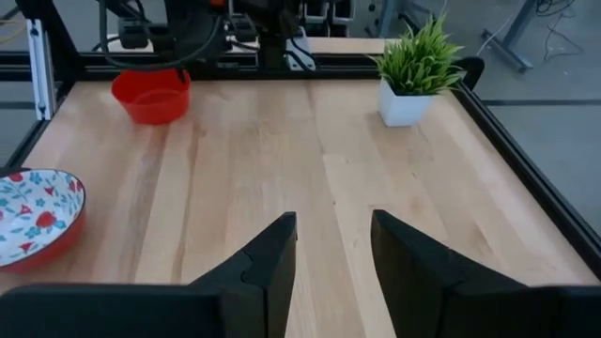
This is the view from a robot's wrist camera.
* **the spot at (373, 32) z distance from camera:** 271.7 centimeters
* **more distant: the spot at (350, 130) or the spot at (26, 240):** the spot at (350, 130)
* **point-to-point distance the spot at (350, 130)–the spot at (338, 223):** 18.9 centimeters
